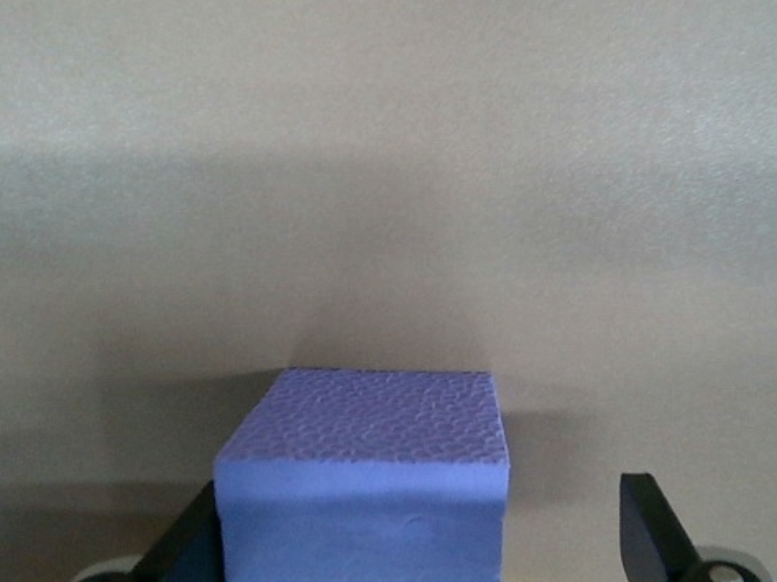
How far does the purple block at (x=363, y=479) lie from the point of view of this shot in centimetres?
12.6

how far should the hand go to the side and up or down to be in front of the purple block at (x=363, y=479)
Report lengths in centimetres.
left: 1.2 and up: 2.0

